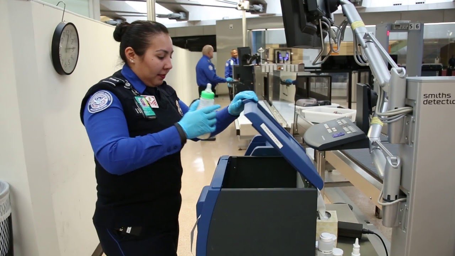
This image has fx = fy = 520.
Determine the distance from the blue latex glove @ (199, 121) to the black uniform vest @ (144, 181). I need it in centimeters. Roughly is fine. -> roughly 38 cm
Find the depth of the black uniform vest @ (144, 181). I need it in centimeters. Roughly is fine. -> Close to 212 cm.
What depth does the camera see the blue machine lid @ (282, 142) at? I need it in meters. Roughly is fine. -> Estimated at 1.59 m.
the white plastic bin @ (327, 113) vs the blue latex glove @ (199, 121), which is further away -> The white plastic bin lies farther out.
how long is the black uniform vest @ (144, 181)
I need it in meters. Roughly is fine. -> 0.63 m end to end.
